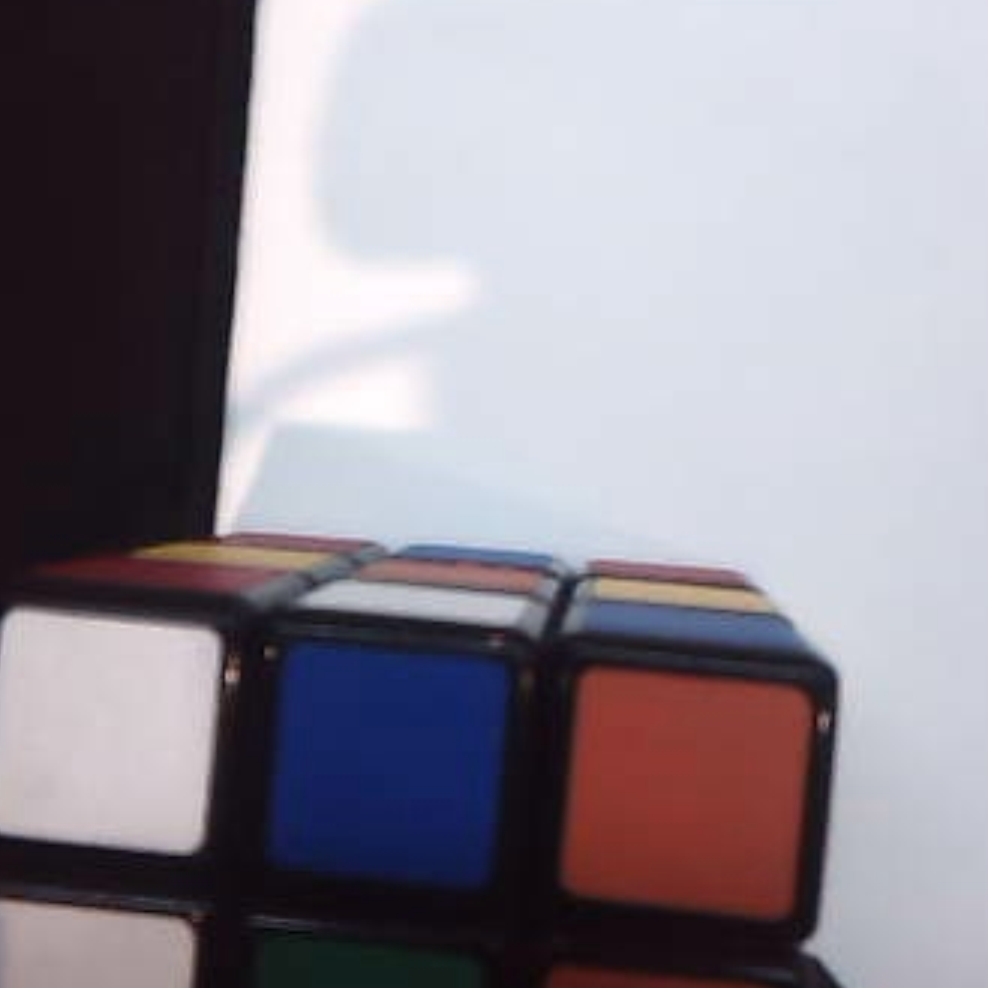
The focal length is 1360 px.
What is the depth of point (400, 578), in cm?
11.4
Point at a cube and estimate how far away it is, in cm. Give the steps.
Position in the image: (695, 710)
Edge pixels: (555, 748), (827, 770)
Apparent size = √((827 - 555)² + (770 - 748)²) = 273 px
Physical size ≈ 1.7 cm
Distance from the camera = focal length × physical size / apparent size = 1360 × 1.7 / 273 = 8.5 cm
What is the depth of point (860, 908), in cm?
14.5
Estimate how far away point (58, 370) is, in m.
0.146
